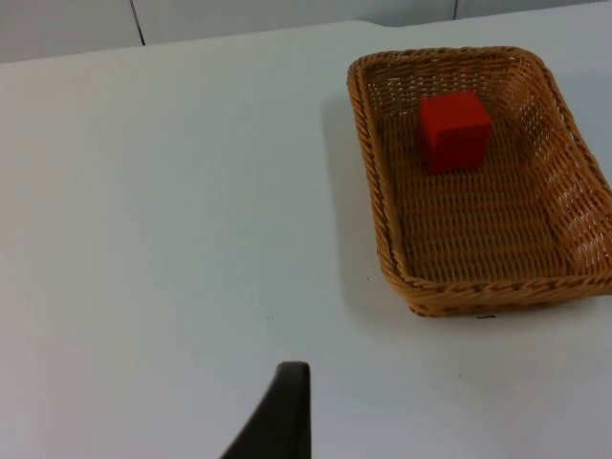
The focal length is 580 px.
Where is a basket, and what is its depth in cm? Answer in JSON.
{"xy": [375, 191], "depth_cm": 45.2}
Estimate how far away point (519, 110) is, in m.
0.563
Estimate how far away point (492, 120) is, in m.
0.574
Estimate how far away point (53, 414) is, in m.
0.408
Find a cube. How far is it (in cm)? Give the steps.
Location: (456, 130)
Endpoints: (449, 92), (459, 169)
Size in the image = √((459 - 449)² + (169 - 92)²) = 78 px
True size ≈ 6.8 cm
Distance = focal length · true size / size in the image = 580 · 6.8 / 78 = 50.6 cm
